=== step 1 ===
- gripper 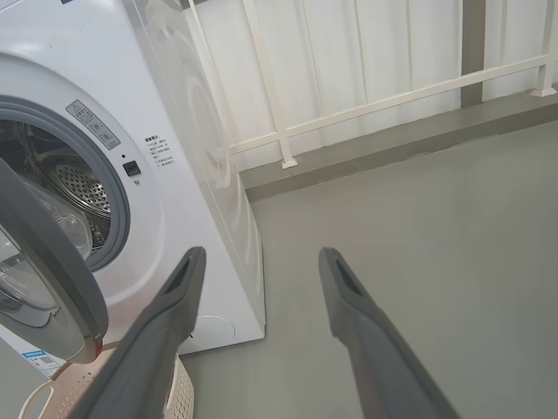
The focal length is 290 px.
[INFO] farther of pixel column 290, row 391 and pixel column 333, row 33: pixel column 333, row 33
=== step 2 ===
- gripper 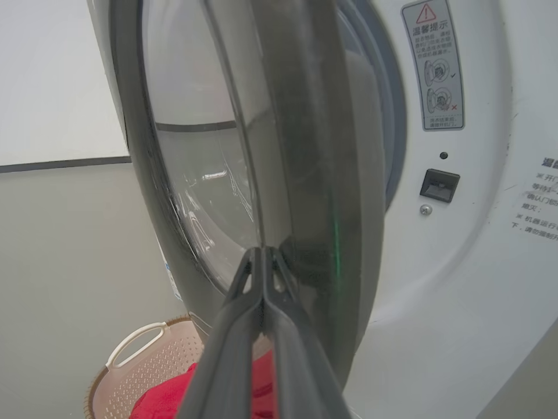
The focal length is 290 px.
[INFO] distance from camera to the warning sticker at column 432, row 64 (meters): 0.175
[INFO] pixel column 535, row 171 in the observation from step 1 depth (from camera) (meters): 0.833
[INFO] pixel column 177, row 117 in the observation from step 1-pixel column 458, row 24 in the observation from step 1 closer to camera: pixel column 177, row 117 in the observation from step 1
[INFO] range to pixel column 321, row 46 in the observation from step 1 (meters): 0.993
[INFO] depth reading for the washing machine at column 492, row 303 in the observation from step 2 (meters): 0.194
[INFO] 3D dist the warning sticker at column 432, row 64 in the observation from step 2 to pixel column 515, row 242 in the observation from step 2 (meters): 0.115
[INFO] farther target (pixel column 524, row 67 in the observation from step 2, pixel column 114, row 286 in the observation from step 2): pixel column 114, row 286 in the observation from step 2
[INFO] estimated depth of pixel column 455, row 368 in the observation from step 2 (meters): 0.230
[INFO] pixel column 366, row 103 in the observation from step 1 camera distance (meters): 1.097
